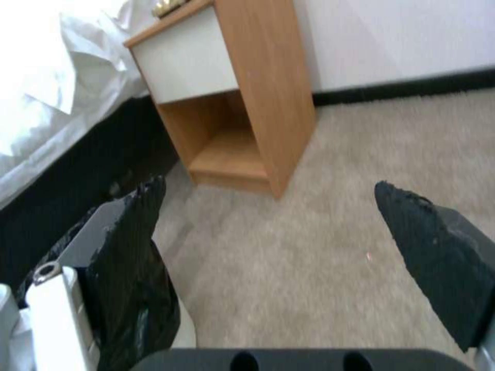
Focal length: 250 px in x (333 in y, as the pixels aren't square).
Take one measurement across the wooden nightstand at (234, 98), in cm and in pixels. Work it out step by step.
Physical span ≈ 50.5 cm
Edges: (167, 131), (305, 64)
Apparent span = sqrt((305 - 167)^2 + (131 - 64)^2) = 153 px
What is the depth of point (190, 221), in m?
0.87
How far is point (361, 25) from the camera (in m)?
0.76
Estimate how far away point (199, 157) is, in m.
0.98
